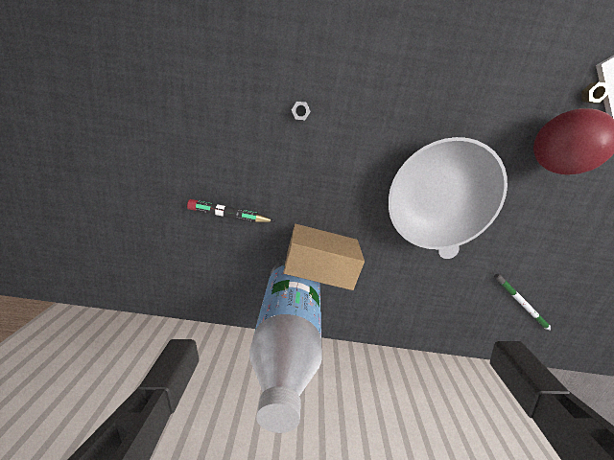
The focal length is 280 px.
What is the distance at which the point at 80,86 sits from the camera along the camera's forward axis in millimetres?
279

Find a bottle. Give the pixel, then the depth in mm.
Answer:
(286,347), 223 mm

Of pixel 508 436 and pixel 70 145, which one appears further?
pixel 508 436

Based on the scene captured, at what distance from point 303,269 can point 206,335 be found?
1.855 feet

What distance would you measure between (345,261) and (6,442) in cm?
64.8

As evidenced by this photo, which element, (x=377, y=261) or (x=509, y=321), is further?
(x=509, y=321)

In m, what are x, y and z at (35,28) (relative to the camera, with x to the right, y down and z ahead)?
(-0.250, -0.185, 0.261)

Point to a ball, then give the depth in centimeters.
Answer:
(576, 141), 23.9 centimeters

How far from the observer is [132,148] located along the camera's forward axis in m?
0.301

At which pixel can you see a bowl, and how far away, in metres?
(447,193), 0.307 metres

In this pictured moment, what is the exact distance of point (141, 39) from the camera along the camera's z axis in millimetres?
263

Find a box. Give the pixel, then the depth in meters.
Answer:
(323,257), 0.284 meters

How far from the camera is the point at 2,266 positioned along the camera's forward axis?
0.362m

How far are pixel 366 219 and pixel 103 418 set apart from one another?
602 millimetres

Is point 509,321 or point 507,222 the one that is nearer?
point 507,222

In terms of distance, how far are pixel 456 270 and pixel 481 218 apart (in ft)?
0.254

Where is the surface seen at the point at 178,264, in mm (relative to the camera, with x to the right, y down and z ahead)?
(-159, 44, 354)

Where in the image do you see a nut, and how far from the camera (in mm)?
(295, 110), 275 mm

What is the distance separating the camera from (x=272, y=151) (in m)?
0.299

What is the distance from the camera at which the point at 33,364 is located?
597mm

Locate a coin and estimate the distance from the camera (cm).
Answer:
(449,252), 33.6 cm

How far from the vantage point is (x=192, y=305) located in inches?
14.85

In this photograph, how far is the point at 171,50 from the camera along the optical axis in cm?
26.5
